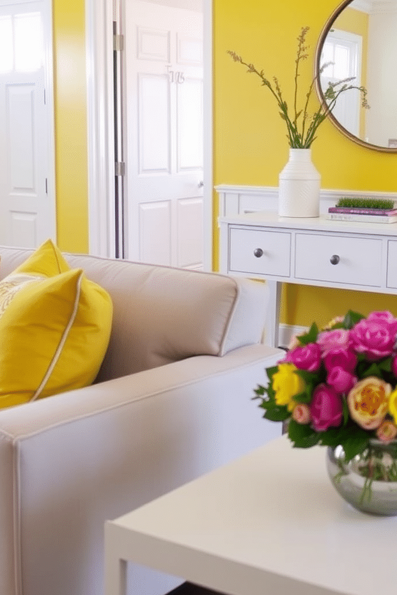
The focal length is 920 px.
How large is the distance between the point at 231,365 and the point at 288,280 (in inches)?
74.6

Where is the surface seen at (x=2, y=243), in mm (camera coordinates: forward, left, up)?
(6026, 1293, 355)

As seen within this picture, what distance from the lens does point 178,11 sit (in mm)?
5685

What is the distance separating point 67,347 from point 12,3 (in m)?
4.02

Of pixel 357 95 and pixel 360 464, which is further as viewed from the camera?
pixel 357 95

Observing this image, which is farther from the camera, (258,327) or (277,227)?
(277,227)

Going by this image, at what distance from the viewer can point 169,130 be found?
18.6 feet

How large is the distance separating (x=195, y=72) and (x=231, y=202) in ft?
4.94

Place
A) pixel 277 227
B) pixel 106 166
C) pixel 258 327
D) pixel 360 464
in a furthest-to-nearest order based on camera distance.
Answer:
pixel 106 166 → pixel 277 227 → pixel 258 327 → pixel 360 464

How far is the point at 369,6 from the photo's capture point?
4.15 meters

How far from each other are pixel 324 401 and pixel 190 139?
15.2 feet

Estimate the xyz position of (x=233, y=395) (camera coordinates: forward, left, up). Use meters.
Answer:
(2.18, -0.08, -0.23)

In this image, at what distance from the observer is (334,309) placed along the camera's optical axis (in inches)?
178

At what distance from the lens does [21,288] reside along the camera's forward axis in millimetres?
2252

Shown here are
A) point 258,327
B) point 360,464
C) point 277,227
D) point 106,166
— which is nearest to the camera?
point 360,464

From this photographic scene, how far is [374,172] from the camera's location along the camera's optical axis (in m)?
4.27

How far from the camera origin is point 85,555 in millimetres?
1865

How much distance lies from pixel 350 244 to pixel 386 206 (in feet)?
0.93

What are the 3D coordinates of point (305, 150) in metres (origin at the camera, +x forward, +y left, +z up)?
(4.13, -0.49, 0.67)

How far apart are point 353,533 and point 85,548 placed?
0.66m

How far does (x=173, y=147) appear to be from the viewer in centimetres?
573

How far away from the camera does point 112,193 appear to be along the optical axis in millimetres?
5394
